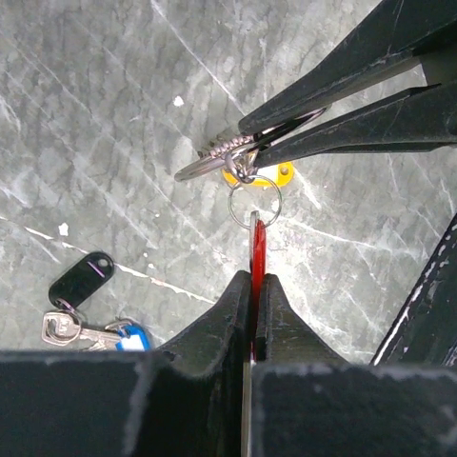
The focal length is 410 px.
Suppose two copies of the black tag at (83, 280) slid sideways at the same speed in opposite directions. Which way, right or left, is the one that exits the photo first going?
left
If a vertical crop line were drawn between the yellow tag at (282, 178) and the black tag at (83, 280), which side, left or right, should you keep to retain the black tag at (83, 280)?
left
